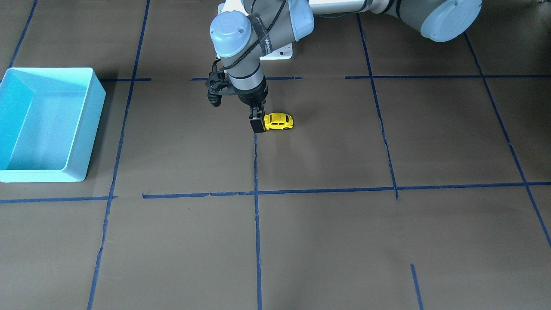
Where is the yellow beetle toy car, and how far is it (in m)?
(272, 120), 0.894 m
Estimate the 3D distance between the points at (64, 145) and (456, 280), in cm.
113.3
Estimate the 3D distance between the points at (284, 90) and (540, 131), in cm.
84.2
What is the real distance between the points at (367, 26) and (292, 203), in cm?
74.8
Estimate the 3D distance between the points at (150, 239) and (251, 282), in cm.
28.6
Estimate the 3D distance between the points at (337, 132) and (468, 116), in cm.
44.6
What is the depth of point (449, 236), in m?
0.809
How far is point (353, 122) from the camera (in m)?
0.940
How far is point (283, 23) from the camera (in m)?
0.549
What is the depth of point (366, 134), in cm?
92.5
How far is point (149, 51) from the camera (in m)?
1.019
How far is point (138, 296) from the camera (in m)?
0.718
